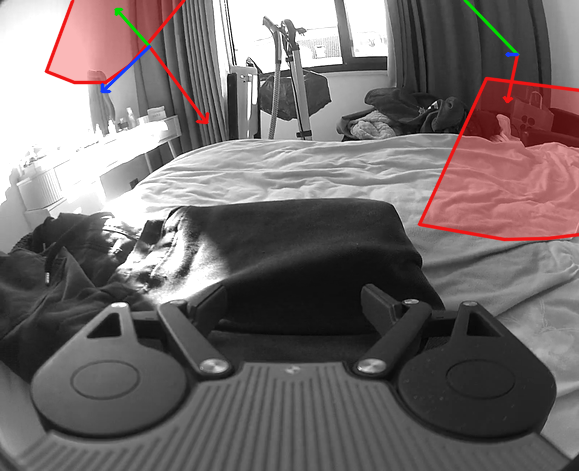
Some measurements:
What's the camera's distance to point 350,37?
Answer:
1.53m
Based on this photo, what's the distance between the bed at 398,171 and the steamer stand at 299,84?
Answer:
0.82m
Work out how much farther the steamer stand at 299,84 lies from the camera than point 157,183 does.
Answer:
0.56m
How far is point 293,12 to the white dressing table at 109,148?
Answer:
1.59m
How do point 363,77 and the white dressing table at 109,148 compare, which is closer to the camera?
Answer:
The white dressing table at 109,148
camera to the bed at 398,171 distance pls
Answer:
0.48m
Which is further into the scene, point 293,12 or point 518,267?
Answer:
Point 293,12
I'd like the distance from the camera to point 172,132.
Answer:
1.72m
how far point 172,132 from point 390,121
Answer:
1.46m
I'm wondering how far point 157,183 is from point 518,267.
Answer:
0.65m
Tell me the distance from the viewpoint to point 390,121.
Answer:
1.34m
